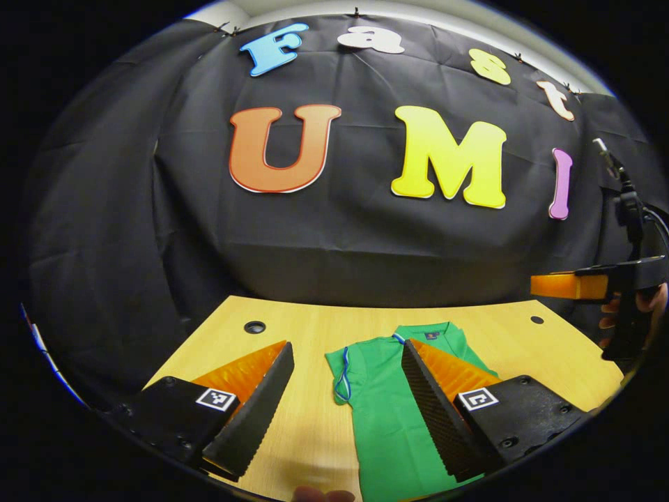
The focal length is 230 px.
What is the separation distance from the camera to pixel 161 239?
47.0 centimetres

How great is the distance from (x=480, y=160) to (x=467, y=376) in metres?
0.587

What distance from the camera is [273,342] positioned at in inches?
16.45

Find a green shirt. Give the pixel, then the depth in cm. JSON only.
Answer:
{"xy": [388, 417], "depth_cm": 23.1}

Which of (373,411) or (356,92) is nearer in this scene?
(373,411)

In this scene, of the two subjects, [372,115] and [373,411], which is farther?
[372,115]

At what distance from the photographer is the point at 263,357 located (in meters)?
0.115

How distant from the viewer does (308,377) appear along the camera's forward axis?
329 mm

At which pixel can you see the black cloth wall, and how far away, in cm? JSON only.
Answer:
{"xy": [338, 237], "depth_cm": 53.5}

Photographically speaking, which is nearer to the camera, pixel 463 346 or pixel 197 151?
pixel 463 346

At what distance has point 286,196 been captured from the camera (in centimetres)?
51.4

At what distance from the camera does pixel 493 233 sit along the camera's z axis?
0.494m

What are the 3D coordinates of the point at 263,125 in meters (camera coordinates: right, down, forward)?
(-0.188, -0.362, 0.467)

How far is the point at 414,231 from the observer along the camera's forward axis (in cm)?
51.4

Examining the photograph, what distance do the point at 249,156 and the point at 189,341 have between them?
50.8cm

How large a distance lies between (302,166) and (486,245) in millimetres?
529

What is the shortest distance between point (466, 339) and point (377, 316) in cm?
23.5

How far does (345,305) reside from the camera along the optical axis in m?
0.593

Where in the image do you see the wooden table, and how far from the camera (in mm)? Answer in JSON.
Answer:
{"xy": [234, 328], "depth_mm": 447}

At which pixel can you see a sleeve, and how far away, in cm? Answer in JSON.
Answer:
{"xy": [343, 370], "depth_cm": 32.1}

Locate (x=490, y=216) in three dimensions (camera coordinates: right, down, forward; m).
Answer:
(0.413, -0.109, 0.484)
